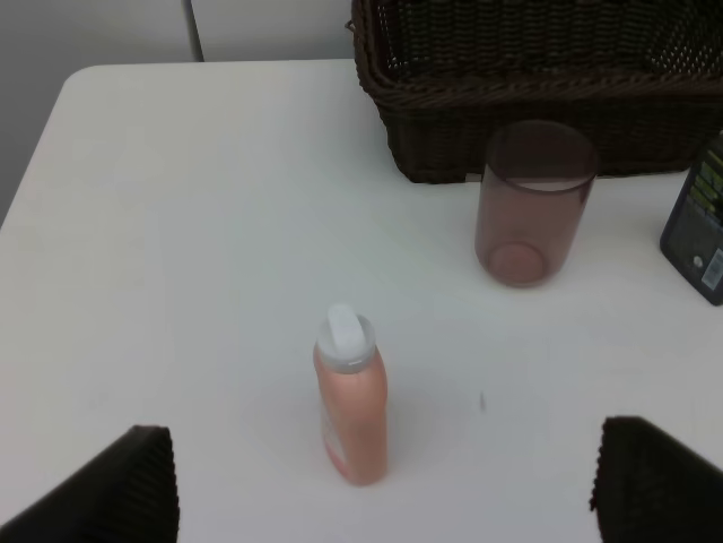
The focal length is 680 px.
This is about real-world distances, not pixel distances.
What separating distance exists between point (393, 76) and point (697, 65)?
0.248 metres

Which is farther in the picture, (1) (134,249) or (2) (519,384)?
(1) (134,249)

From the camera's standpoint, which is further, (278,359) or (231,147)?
(231,147)

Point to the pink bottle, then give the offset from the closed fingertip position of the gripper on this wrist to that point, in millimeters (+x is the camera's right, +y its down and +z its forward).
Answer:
(351, 394), offset (-11, 25, 194)

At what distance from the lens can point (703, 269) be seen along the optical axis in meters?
0.449

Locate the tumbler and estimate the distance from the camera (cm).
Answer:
(533,203), 40.4 cm

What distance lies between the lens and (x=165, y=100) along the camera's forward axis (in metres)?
0.617

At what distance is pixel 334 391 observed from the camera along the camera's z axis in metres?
0.321

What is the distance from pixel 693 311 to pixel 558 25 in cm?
28.7

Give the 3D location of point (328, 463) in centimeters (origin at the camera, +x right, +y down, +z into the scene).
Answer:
(-2.3, 10.7, 39.2)

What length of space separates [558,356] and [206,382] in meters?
0.222

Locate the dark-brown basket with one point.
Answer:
(531,79)

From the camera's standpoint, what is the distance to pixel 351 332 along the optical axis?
0.313 metres

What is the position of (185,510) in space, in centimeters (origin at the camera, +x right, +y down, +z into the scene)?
(-9.9, 12.8, 37.7)

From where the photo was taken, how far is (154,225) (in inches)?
20.37

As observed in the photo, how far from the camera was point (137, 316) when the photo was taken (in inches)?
18.20

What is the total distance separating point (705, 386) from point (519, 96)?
0.216m

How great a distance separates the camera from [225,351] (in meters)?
0.443

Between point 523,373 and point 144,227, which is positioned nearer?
point 523,373

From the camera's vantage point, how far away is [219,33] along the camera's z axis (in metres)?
0.664
